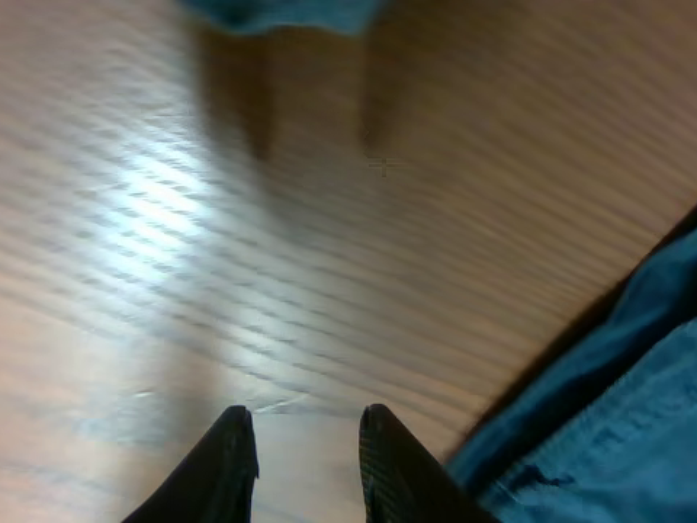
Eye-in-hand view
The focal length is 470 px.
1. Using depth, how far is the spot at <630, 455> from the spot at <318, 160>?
roughly 0.18 m
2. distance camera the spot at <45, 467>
roughly 0.16 m
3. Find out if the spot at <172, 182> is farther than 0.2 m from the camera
no
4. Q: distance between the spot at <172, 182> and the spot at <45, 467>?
roughly 0.13 m
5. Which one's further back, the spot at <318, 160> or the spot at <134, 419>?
the spot at <134, 419>
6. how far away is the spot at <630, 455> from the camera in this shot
roughly 0.20 m
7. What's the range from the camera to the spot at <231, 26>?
roughly 0.10 m
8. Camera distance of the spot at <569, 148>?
roughly 0.13 m
